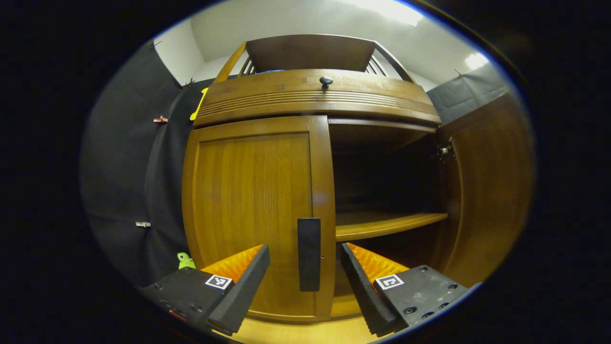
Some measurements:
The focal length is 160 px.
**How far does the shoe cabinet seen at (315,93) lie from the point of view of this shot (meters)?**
about 0.26 meters

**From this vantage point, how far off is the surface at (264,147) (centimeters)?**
about 24 centimeters

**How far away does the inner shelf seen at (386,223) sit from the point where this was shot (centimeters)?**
about 27 centimeters

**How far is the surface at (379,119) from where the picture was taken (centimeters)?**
about 26 centimeters

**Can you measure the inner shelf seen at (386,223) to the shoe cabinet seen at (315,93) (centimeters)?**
about 33 centimeters

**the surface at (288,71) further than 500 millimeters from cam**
no

